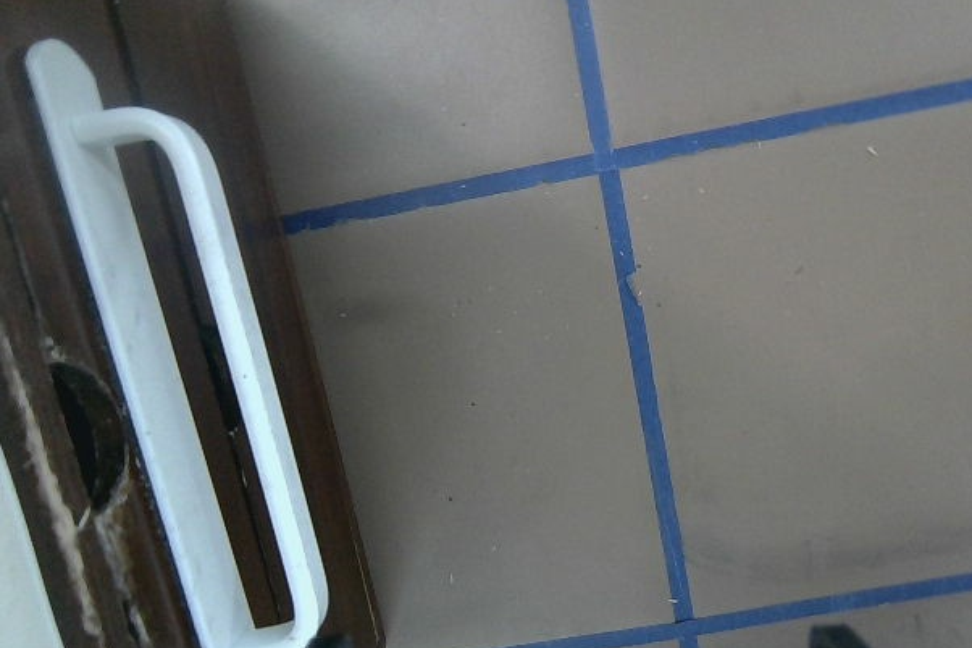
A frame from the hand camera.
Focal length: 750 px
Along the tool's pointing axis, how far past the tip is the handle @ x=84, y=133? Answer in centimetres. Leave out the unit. 4.8
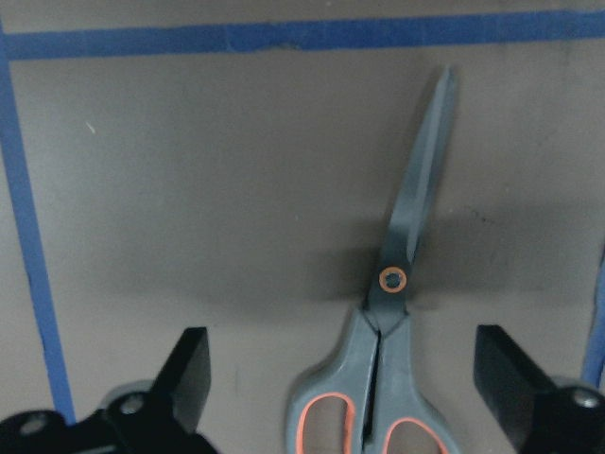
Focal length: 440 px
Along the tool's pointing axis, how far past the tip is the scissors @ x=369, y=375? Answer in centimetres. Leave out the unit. 3.8
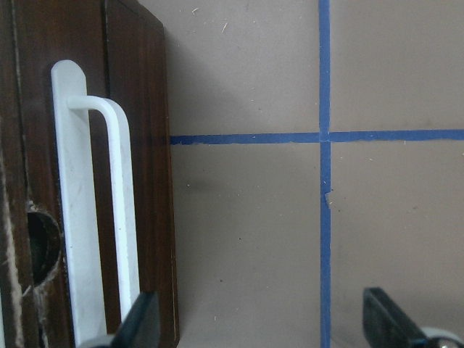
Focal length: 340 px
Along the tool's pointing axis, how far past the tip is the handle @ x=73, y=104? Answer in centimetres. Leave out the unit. 4.0
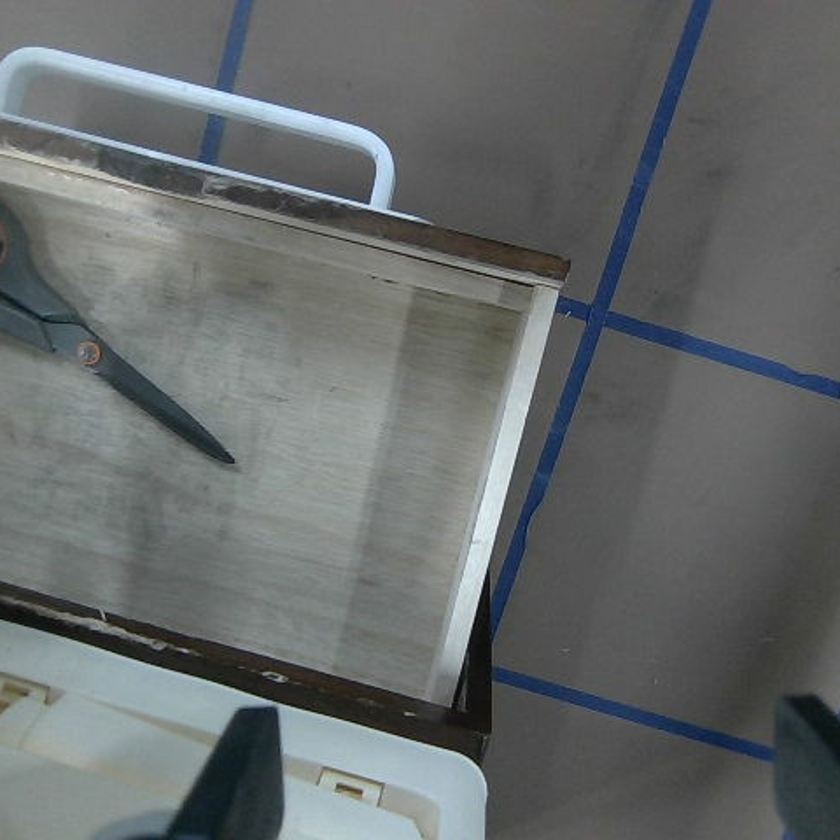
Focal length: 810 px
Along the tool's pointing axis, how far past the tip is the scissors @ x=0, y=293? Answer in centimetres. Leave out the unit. 20.9
